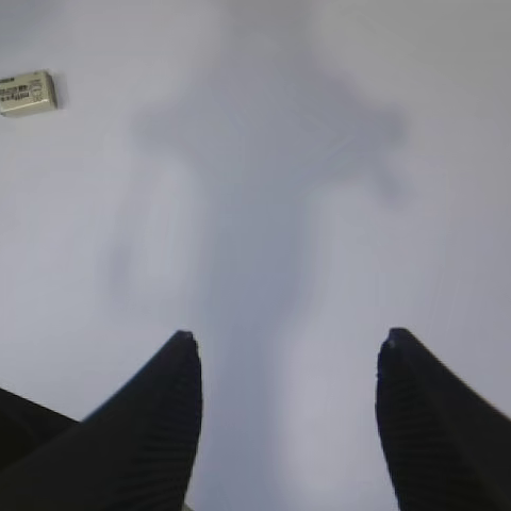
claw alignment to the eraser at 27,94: left 156 mm, then up 18 mm
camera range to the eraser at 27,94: 327 mm
